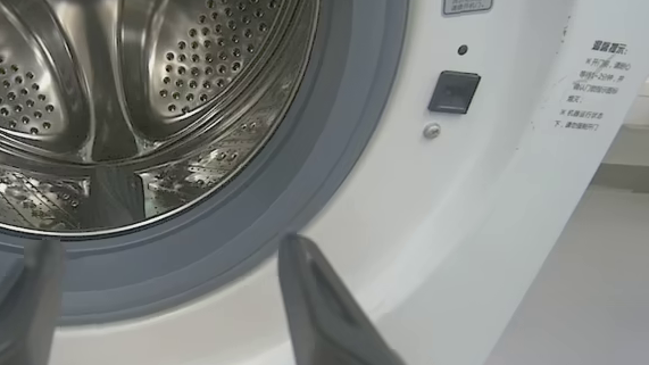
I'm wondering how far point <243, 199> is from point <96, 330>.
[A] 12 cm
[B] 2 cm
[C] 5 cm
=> [A] 12 cm
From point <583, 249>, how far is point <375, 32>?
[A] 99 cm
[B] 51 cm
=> [A] 99 cm
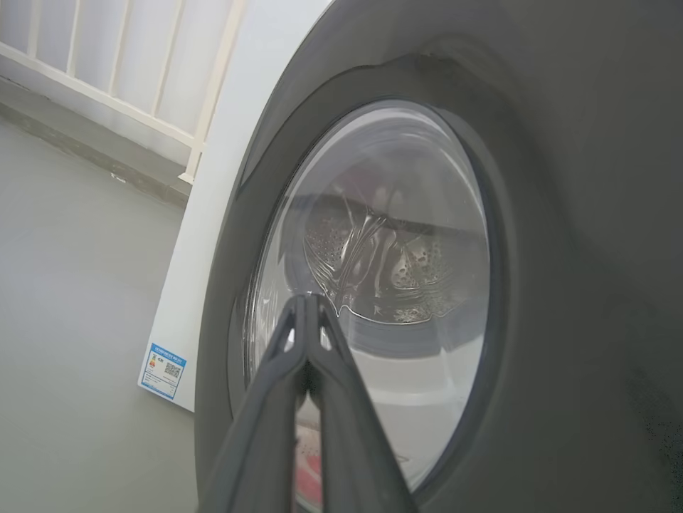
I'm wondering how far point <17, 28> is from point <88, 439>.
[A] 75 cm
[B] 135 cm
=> [B] 135 cm
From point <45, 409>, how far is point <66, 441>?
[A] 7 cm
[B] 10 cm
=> [A] 7 cm
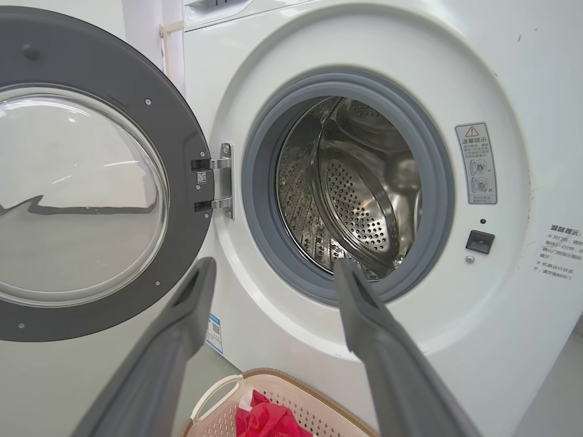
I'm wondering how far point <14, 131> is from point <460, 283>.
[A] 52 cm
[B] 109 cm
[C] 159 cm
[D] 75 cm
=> [A] 52 cm
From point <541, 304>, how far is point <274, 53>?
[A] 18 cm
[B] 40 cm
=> [B] 40 cm
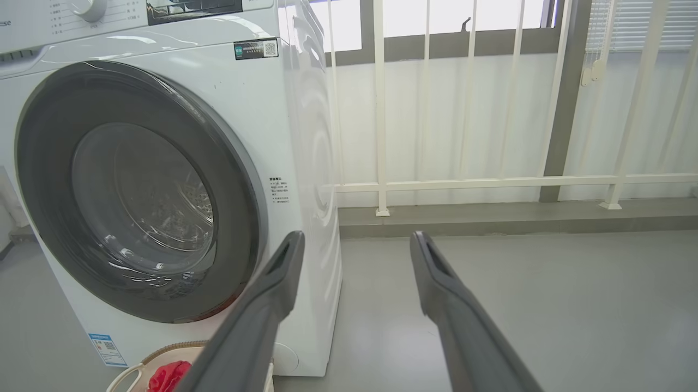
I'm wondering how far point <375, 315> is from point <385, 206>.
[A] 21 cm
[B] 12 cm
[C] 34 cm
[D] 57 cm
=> [D] 57 cm
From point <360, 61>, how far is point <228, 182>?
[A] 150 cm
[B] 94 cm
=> [B] 94 cm
